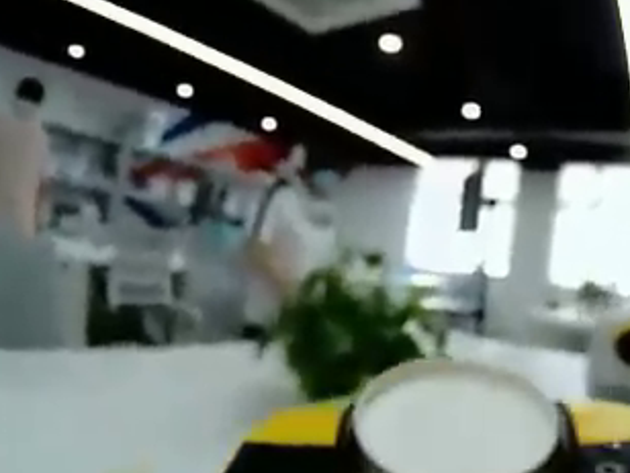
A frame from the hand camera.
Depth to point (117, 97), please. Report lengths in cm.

489.3 cm.

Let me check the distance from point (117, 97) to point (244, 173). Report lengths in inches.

86.9 in.

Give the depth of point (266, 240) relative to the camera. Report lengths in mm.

1669 mm.

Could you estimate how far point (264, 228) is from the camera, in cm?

168.2 cm.

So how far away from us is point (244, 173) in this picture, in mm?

6307 mm.

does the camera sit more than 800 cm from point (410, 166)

No.

